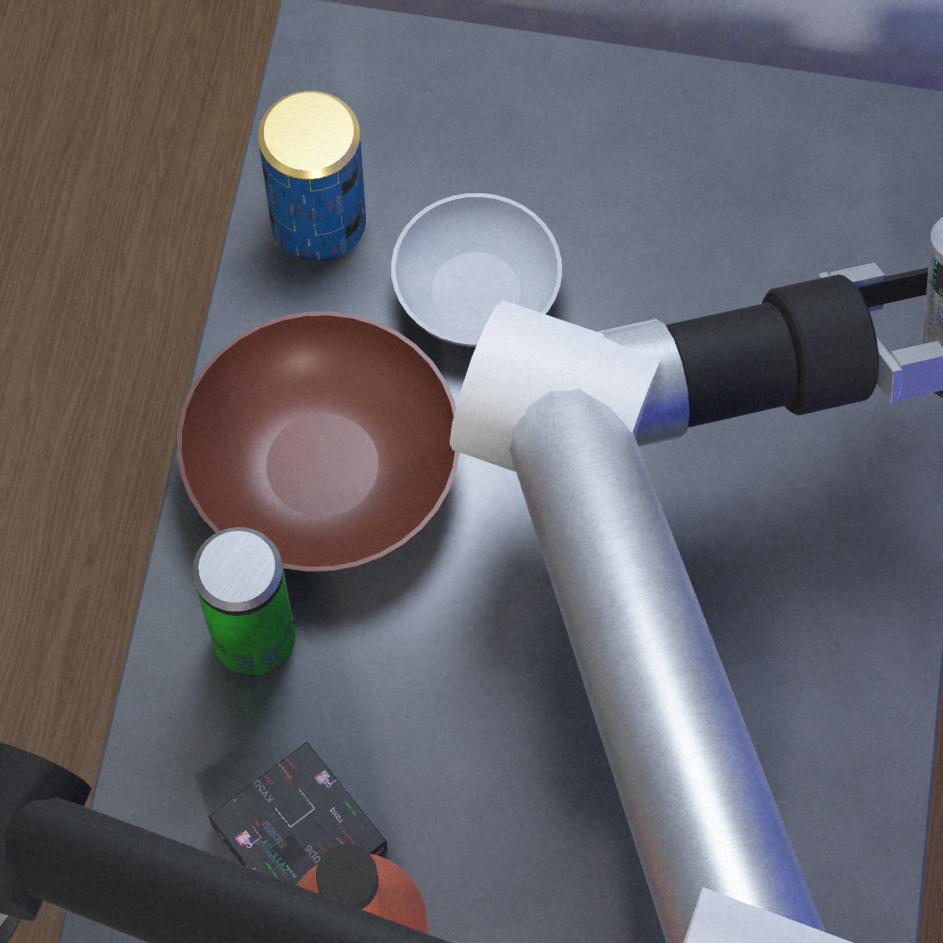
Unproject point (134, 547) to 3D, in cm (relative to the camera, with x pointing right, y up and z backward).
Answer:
(-35.3, -8.0, -238.7)

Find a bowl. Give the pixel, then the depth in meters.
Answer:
(319, 438), 1.516 meters

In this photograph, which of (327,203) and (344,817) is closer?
(344,817)

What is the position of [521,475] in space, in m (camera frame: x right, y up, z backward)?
(0.028, -0.002, -1.306)

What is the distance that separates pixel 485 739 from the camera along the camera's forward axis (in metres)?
1.441

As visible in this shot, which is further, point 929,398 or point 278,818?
point 929,398

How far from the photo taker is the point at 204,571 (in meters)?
1.341

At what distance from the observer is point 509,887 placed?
55.31 inches

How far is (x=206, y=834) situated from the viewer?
1.416 m

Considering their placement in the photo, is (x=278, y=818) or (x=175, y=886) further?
(x=278, y=818)

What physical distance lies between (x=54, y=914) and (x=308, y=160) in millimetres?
1047

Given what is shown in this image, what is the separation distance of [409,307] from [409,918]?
0.480 metres

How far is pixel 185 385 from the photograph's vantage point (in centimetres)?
246.0

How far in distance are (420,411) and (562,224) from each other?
0.595 ft

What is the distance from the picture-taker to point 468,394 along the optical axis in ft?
4.327

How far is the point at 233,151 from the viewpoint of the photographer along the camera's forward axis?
257.3cm

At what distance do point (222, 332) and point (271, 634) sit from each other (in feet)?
0.837

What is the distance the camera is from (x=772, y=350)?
1.350 m
